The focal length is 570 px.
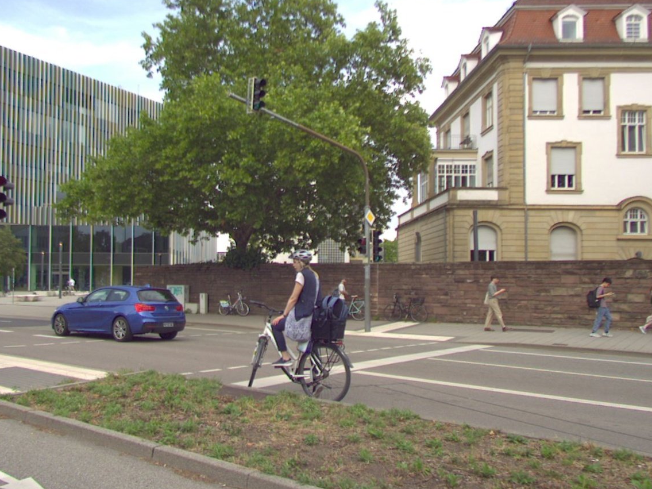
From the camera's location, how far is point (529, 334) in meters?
18.5

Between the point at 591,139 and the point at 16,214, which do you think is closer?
the point at 591,139

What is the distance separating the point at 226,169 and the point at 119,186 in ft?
16.6

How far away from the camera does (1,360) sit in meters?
9.45

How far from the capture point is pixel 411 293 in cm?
2283

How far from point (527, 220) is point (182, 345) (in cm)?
2686

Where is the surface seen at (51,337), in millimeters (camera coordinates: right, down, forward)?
(-7699, 2533, 15234)

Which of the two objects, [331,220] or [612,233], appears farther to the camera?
[612,233]

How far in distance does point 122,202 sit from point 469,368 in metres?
16.2

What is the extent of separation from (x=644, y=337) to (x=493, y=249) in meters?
17.9

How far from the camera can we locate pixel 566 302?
20662 millimetres

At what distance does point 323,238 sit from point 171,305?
14.7 m

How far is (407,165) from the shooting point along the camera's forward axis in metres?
27.6

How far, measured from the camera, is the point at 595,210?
1412 inches

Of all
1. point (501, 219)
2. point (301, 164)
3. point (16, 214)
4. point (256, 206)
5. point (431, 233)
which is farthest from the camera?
point (16, 214)

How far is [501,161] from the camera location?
3613cm

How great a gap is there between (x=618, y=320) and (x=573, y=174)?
59.7ft

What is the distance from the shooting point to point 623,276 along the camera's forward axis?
788 inches

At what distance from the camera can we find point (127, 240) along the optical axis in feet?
217

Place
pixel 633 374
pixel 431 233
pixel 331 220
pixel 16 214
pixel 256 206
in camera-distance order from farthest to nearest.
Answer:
1. pixel 16 214
2. pixel 431 233
3. pixel 331 220
4. pixel 256 206
5. pixel 633 374

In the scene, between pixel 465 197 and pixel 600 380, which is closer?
pixel 600 380

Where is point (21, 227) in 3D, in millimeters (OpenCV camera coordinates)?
(-36408, -2091, 64743)

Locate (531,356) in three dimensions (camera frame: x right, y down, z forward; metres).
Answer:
(4.57, 2.46, 13.57)
